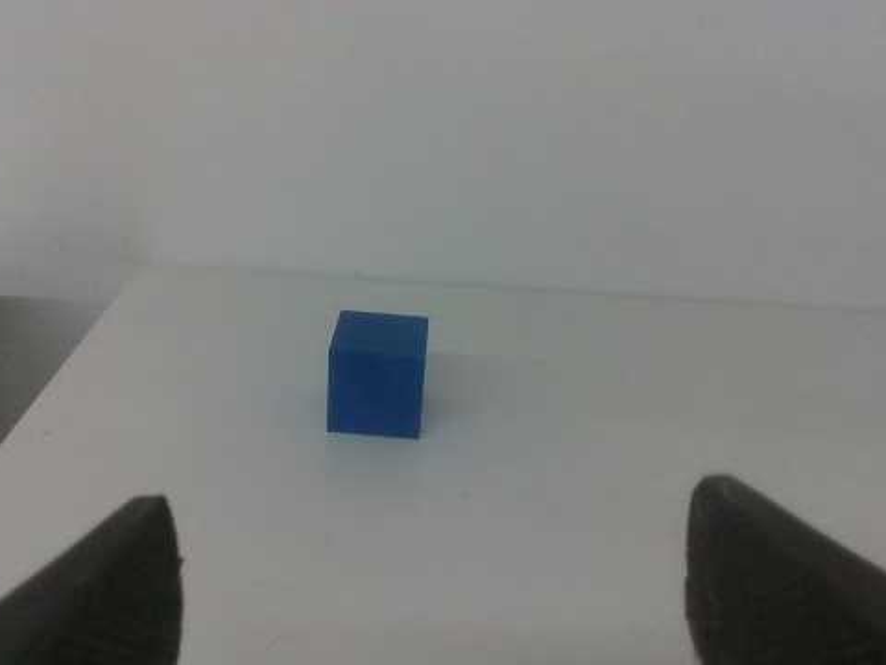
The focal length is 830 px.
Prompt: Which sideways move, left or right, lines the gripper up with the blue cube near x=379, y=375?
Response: left

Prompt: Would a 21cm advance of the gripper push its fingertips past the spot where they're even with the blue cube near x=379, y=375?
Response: no

